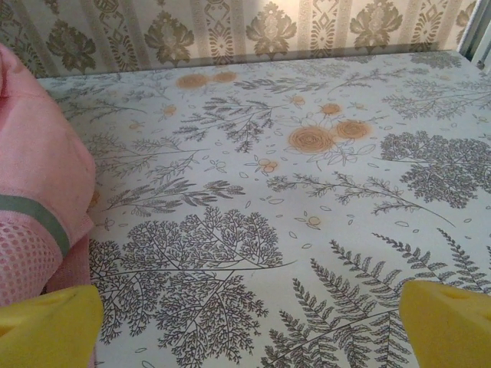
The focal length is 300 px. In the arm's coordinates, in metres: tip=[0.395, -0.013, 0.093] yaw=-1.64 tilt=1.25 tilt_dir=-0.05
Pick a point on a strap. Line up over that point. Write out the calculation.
Strap: at (14, 203)
Going straight down, the gripper lands: below the picture
Offset right in the picture: about -0.109 m
Offset up in the picture: about 0.052 m
Picture right, in the arm's axes = (cos(yaw), sin(yaw)) = (cos(-1.64), sin(-1.64)) = (-0.069, -0.998)
Picture up, in the arm's axes = (-sin(yaw), cos(yaw)) = (0.998, -0.069)
Move = offset right * picture right + offset up * picture up = -0.109 * (-0.069, -0.998) + 0.052 * (0.998, -0.069) = (0.059, 0.105) m
Target = tip + move = (0.395, -0.013) + (0.059, 0.105) = (0.454, 0.092) m
Distance to move = sqrt(0.059^2 + 0.105^2) = 0.120 m
Lined up before the move (within 0.02 m)? 0.120 >= 0.02, so no
